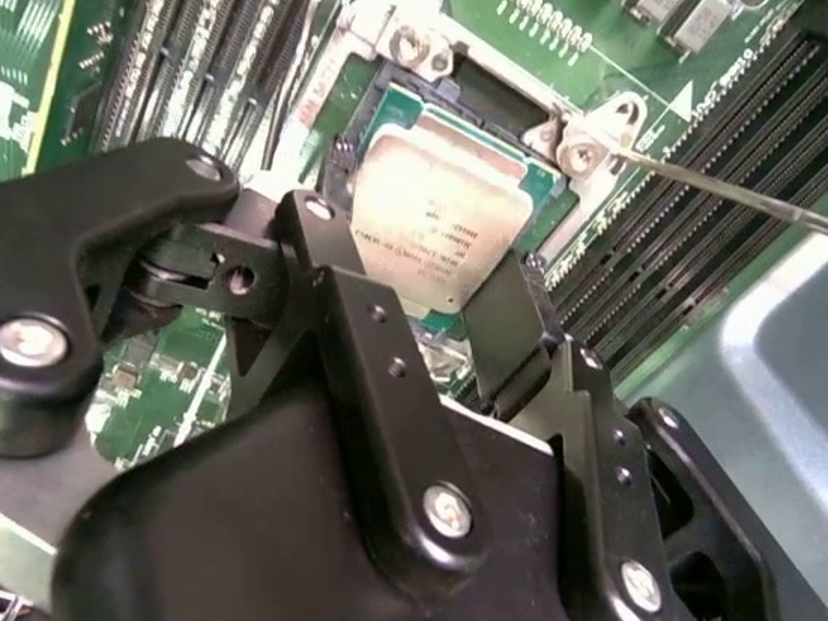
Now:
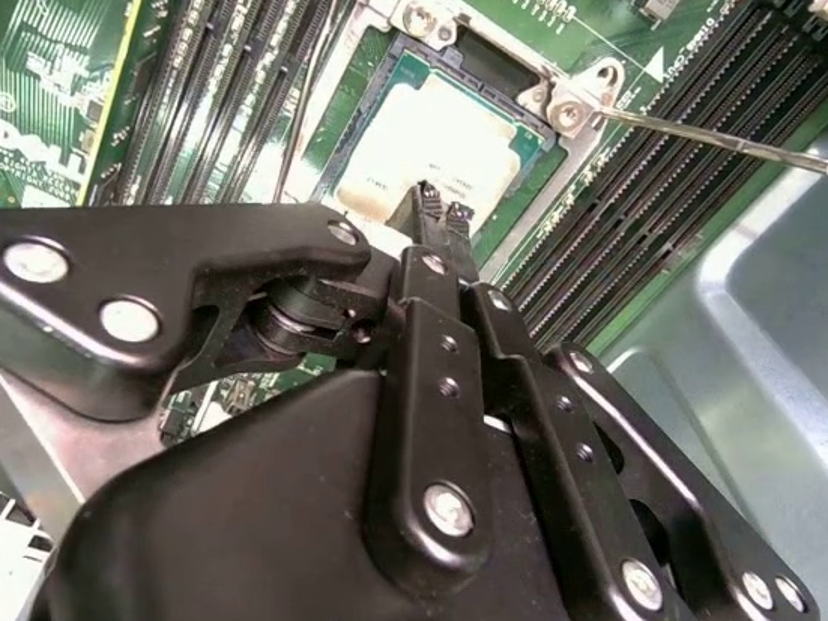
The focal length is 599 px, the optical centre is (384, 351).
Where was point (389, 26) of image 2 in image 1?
[375, 54]
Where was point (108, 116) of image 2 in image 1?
[38, 161]
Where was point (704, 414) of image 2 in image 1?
hidden
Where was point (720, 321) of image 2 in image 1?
[748, 389]
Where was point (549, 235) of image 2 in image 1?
[556, 286]
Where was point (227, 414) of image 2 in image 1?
hidden
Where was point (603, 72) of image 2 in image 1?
[622, 109]
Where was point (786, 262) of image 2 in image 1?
[827, 326]
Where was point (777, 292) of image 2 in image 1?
[816, 361]
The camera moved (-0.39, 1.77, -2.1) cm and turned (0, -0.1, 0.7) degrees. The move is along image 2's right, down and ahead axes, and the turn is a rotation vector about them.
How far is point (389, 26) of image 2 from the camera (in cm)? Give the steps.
Match in image 1: (375, 54)
Lens distortion: small
Without the rotation = (375, 54) rotated by (0, 0.1, -0.7) degrees = (372, 54)
Shift in y = 54 − 26 = 28 px
Pixels from centre = 54 − 351 = -297 px
Depth = (focal length × move down − pixels from centre × move ahead) ÷ shift = (599 × 1.77 − (-297) × (-2.1)) ÷ 28 = (1060.23 − 623.7) ÷ 28 = 436.53 ÷ 28 = 15.6 cm
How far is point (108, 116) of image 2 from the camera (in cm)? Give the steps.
Match in image 1: (38, 161)
Lens distortion: small
Without the rotation = (38, 161) rotated by (0, 0.1, -0.7) degrees = (37, 165)
Shift in x = 37 − 108 = -71 px
Pixels from centre = 37 − 384 = -347 px
Depth = (focal length × move right − pixels from centre × move ahead) ÷ shift = (599 × (-0.39) − (-347) × (-2.1)) ÷ (-71) = (-233.61 − 728.7) ÷ (-71) = -962.31 ÷ (-71) = 13.6 cm
